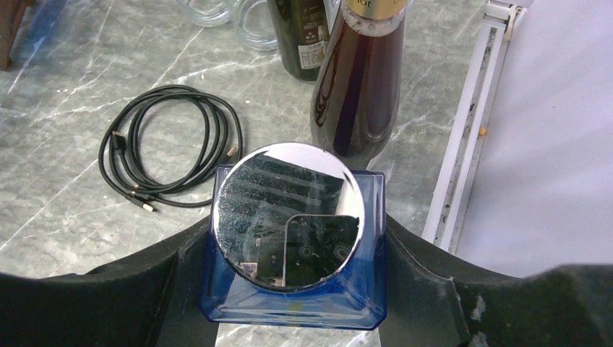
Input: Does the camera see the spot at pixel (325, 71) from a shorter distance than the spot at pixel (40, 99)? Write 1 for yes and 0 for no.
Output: 1
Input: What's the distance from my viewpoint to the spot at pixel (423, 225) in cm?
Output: 37.2 cm.
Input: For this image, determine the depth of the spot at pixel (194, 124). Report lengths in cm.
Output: 41.7 cm.
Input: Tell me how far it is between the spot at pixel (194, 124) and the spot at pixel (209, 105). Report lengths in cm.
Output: 3.5 cm.
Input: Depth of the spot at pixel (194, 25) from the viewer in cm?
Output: 45.7 cm.
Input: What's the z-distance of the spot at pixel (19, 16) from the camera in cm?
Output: 44.4 cm.
